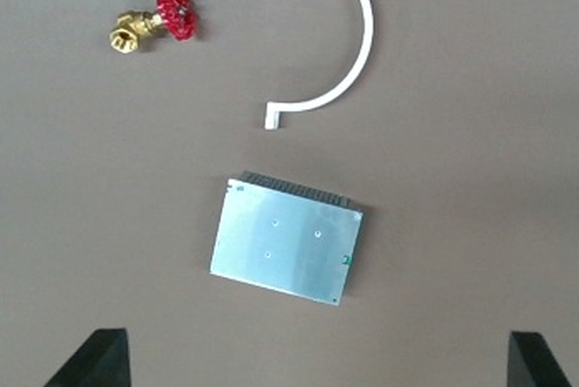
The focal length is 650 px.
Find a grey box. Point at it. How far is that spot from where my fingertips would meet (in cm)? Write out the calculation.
Where the fingertips would meet: pixel (318, 366), depth ≈ 16.4 cm
Grey box: pixel (284, 233), depth ≈ 61.3 cm
Ahead = object depth − fingertip depth = 61.3 − 16.4 = 44.9 cm
Right of the fingertips ≈ -6.0 cm
Down from the fingertips ≈ 4.3 cm
Distance = √(ahead² + right² + down²) = √(44.9² + (-6.0)² + 4.3²) = 45.5 cm
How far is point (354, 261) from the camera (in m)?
0.65
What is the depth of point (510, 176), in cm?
63.0
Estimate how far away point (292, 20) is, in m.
0.61
